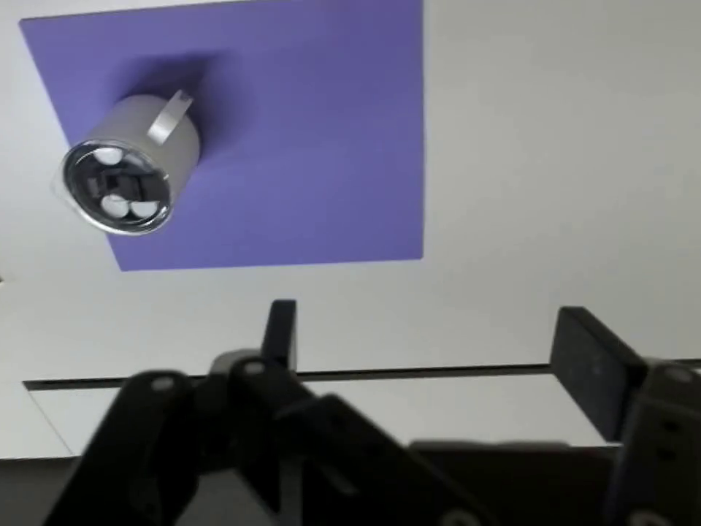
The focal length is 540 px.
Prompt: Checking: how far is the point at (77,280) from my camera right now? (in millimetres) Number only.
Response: 589

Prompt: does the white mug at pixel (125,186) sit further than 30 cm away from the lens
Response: yep

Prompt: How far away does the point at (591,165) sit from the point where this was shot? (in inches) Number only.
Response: 19.7

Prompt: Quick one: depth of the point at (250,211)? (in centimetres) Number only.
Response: 53.0

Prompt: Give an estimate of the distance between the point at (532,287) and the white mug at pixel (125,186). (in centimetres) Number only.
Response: 42.2

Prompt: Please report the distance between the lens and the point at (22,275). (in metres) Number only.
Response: 0.586

